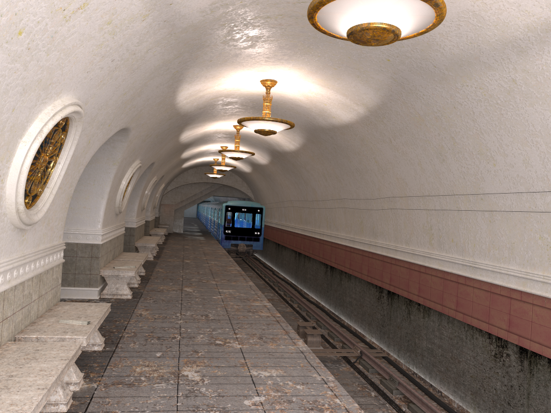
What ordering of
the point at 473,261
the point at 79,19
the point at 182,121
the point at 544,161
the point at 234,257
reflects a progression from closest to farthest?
1. the point at 79,19
2. the point at 544,161
3. the point at 473,261
4. the point at 182,121
5. the point at 234,257

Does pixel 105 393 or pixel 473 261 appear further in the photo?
pixel 473 261

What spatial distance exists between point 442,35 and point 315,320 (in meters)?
8.77

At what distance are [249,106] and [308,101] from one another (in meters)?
1.79

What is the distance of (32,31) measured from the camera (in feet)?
9.36

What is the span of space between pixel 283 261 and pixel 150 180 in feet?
24.0

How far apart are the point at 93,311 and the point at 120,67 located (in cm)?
269

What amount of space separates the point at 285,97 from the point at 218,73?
2.21 metres

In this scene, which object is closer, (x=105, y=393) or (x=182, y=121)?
(x=105, y=393)

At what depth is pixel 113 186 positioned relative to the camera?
865cm

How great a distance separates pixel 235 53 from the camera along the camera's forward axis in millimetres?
6559

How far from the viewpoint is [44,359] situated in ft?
12.1

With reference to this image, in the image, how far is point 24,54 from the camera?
2.94 m

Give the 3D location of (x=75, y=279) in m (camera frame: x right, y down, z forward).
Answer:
(-3.51, 1.29, 8.38)

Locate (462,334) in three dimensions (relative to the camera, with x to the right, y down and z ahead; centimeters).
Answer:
(285, 195, 726)

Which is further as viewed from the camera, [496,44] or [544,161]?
[544,161]

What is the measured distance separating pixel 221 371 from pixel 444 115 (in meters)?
4.33

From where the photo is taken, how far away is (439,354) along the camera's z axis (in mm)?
7862

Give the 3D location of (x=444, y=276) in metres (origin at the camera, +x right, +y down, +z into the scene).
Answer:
(2.72, 1.12, 7.67)

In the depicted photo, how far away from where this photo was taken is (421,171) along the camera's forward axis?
7.90 m

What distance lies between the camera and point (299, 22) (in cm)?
564

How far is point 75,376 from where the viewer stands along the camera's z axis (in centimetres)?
441

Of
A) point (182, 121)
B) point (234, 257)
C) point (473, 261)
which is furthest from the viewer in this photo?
point (234, 257)
